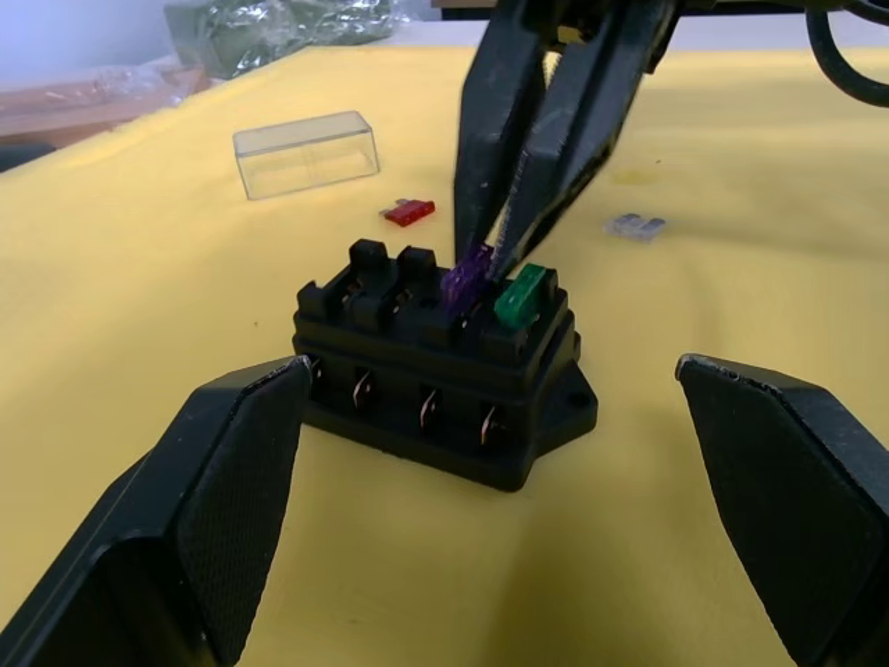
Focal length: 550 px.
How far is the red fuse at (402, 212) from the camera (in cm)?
23.9
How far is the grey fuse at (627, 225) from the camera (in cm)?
20.8
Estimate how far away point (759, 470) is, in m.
0.08
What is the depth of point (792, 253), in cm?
18.2
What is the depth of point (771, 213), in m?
0.21
